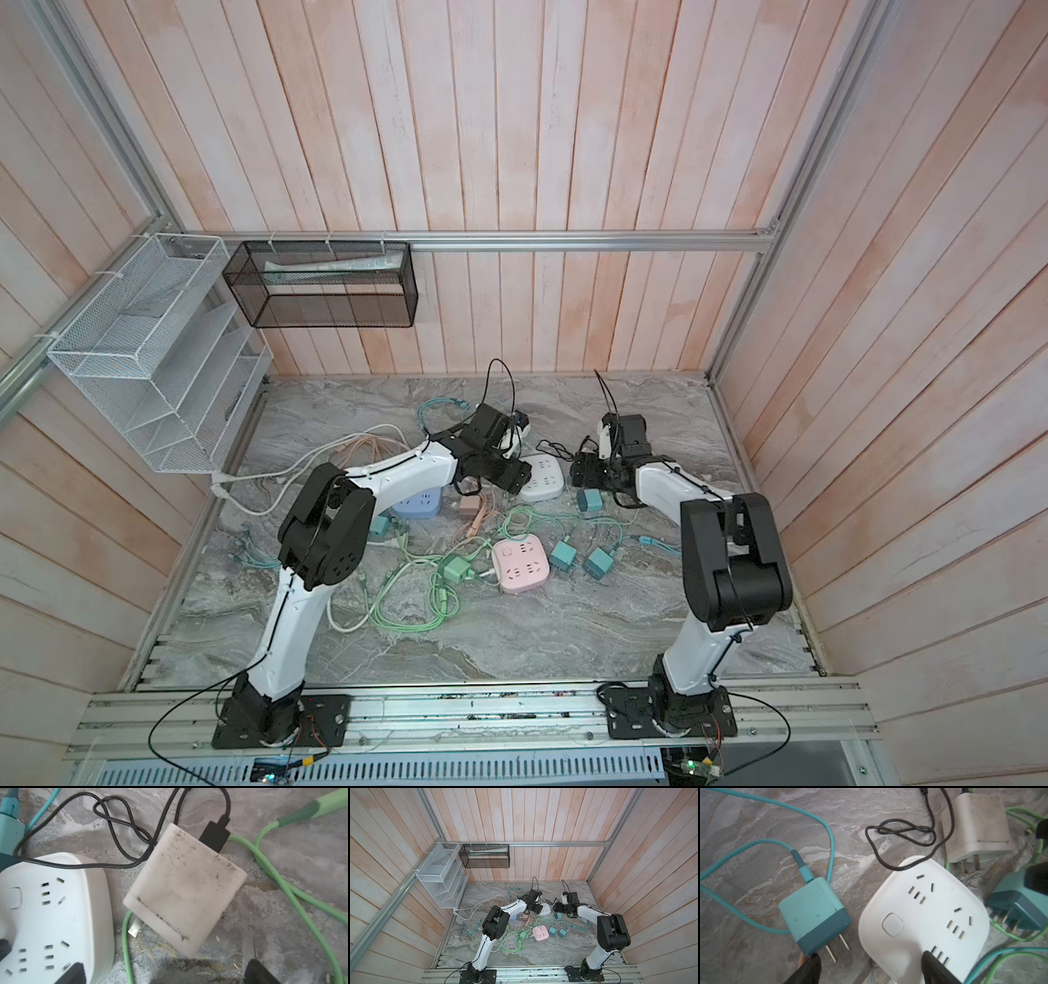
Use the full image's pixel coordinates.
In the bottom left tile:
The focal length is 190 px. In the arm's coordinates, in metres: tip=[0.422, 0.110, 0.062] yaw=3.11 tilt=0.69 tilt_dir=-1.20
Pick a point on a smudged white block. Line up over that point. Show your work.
Smudged white block: at (184, 888)
Spot straight below the gripper: (179, 947)
Offset right in the picture ~ 0.012 m
Offset up in the picture ~ 0.038 m
Picture right, in the arm's axes = (cos(yaw), sin(yaw)) = (cos(3.11), sin(3.11)) = (-1.000, 0.032)
Picture up, in the arm's axes = (-sin(yaw), cos(yaw)) = (-0.032, -1.000)
Move = offset right * picture right + offset up * picture up = 0.012 * (-1.000, 0.032) + 0.038 * (-0.032, -1.000) = (-0.013, -0.038) m
New position = tip + move = (0.422, 0.110) + (-0.013, -0.038) = (0.409, 0.072) m
Distance to move = sqrt((-0.013)**2 + (-0.038)**2) = 0.040 m
Lined up before the move (within 0.02 m)? 0.040 >= 0.02, so no
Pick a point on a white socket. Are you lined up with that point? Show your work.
White socket: at (53, 924)
Spot straight below the gripper: (179, 947)
Offset right in the picture ~ -0.084 m
Offset up in the picture ~ 0.016 m
Picture right, in the arm's axes = (cos(yaw), sin(yaw)) = (cos(3.11), sin(3.11)) = (-1.000, 0.032)
Picture up, in the arm's axes = (-sin(yaw), cos(yaw)) = (-0.032, -1.000)
Move = offset right * picture right + offset up * picture up = -0.084 * (-1.000, 0.032) + 0.016 * (-0.032, -1.000) = (0.083, -0.019) m
New position = tip + move = (0.422, 0.110) + (0.083, -0.019) = (0.505, 0.091) m
Distance to move = sqrt(0.083**2 + (-0.019)**2) = 0.085 m
Lined up (within 0.02 m)? 0.085 >= 0.02, so no
